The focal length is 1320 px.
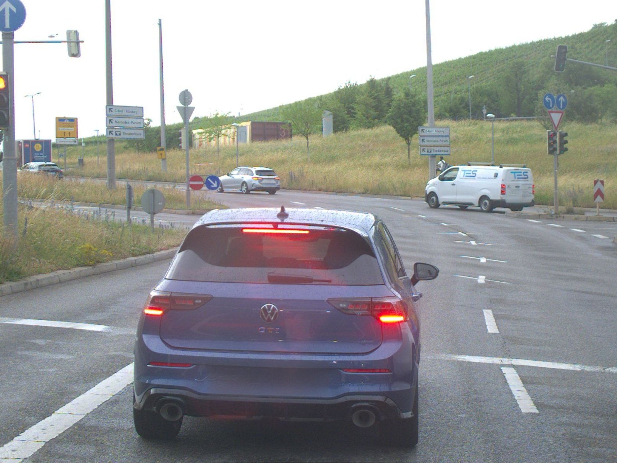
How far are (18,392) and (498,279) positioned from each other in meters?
14.6

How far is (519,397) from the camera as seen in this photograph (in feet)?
34.0

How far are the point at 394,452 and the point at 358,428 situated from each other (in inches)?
13.1

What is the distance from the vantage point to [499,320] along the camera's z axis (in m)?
17.0

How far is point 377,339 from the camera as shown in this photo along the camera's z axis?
7.52 m

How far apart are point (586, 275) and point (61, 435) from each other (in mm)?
17579

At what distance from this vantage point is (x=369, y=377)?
24.4 feet

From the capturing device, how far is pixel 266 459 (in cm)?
755

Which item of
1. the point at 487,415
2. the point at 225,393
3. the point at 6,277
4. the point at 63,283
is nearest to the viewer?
the point at 225,393

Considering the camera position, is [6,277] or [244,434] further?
[6,277]

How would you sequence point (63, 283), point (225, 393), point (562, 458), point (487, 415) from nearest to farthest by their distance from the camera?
point (225, 393)
point (562, 458)
point (487, 415)
point (63, 283)

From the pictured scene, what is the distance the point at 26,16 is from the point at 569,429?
14.2 metres

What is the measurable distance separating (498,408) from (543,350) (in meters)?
4.00

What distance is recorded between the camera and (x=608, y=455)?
8.13 meters

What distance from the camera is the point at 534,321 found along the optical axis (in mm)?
17155

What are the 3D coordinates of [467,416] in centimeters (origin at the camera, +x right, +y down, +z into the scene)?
(114, 132, 948)

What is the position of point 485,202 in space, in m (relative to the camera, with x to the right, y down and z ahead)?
(7.21, -1.16, 53.80)

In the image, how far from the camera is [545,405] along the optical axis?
1010cm

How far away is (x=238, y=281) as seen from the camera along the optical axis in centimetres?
758

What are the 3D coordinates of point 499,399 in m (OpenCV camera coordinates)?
(1.50, 1.31, 10.38)

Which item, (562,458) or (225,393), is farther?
(562,458)

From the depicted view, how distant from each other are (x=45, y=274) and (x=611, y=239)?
61.7ft

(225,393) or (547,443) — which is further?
(547,443)
